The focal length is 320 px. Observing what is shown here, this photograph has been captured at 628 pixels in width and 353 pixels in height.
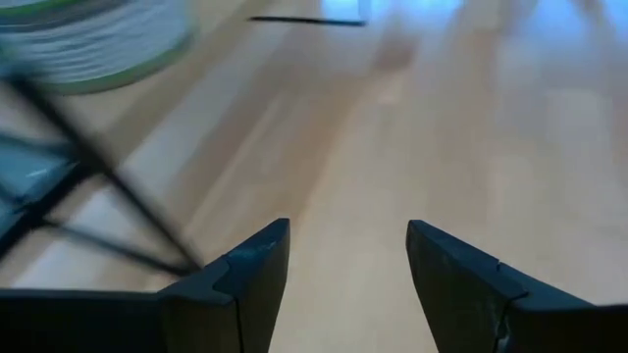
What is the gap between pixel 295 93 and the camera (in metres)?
0.369

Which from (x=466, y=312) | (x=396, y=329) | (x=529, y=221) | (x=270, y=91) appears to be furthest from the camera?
(x=270, y=91)

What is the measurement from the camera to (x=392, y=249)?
236 mm

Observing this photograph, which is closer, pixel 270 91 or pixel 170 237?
pixel 170 237

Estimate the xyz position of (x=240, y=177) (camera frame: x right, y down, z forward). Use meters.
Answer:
(-0.071, -0.002, 0.298)

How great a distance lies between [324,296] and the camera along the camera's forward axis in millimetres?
221

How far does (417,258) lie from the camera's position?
9.4cm

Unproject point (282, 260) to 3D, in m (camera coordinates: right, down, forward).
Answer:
(-0.010, 0.024, 0.093)

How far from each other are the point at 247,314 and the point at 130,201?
0.284 metres

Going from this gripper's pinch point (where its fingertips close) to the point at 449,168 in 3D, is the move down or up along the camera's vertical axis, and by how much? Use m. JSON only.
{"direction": "up", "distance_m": 0.029}

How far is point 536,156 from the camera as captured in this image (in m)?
0.273

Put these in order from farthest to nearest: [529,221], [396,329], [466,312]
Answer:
1. [529,221]
2. [396,329]
3. [466,312]

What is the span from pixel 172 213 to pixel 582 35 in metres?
0.496

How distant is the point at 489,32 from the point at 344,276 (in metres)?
0.369

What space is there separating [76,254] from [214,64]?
0.285 metres

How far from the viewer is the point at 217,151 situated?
0.324 metres

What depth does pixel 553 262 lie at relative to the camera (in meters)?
0.216

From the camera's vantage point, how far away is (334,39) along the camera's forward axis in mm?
436

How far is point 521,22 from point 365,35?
200 mm

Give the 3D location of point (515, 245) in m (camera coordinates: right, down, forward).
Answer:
(0.143, 0.047, 0.227)

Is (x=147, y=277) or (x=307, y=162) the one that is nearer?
(x=147, y=277)

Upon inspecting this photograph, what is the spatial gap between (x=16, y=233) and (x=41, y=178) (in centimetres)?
5.9

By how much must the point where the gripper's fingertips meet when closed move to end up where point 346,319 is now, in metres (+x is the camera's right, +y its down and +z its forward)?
(0.010, 0.073, 0.100)

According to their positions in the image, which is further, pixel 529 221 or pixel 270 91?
pixel 270 91

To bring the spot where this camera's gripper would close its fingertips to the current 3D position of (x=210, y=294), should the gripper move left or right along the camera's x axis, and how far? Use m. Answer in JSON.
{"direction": "left", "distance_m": 0.029}

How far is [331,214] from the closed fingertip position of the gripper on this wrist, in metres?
0.152

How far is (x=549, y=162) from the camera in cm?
26.8
